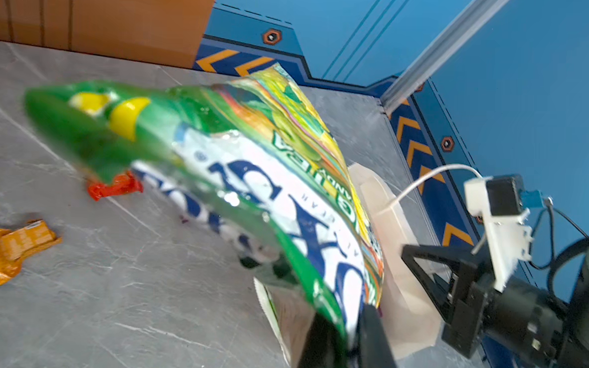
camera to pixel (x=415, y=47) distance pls Close to 844 mm.
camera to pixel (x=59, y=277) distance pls Close to 495 mm.
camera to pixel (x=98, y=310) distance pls Close to 499 mm.
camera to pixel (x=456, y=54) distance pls Close to 820 mm.
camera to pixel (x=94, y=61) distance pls Close to 633 mm.
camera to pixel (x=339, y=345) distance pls Close to 82 mm.
